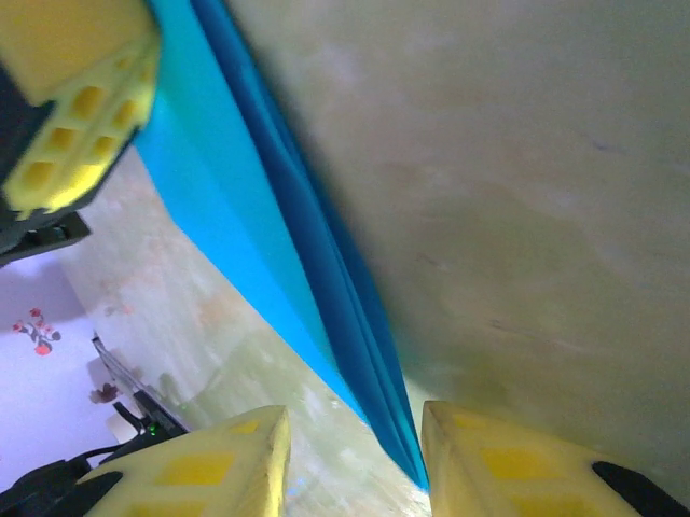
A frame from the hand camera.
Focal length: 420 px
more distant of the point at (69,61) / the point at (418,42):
point at (69,61)
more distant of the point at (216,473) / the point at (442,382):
point at (442,382)
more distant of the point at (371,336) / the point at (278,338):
point at (278,338)
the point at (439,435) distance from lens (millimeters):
77
